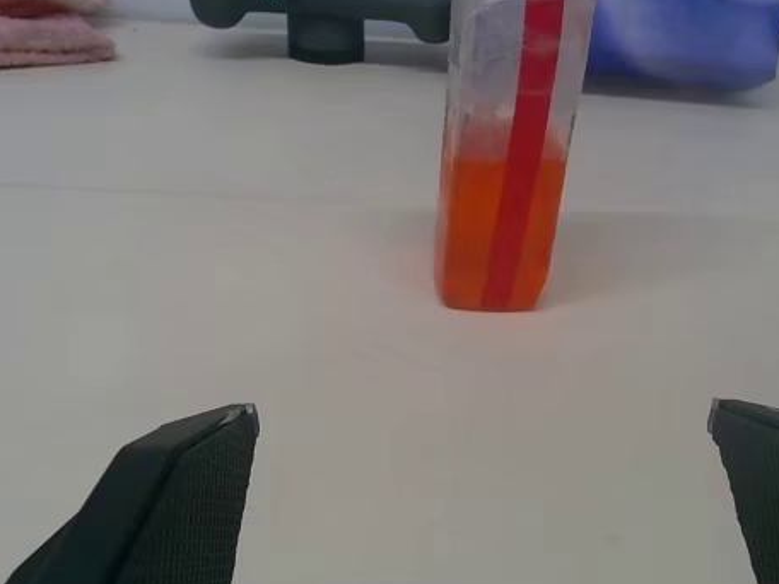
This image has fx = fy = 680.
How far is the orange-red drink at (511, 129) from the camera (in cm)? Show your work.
Actual span ≈ 4.3 cm
Opposite edges: (445, 122), (571, 136)
Span in pixels = √((571 − 445)² + (136 − 122)²) = 127 px
Distance from the camera = focal length × actual span ÷ span in pixels = 680 × 4.3 ÷ 127 = 23.0 cm
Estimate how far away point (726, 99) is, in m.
0.539
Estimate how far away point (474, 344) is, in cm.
24.9
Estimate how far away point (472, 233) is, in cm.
24.6
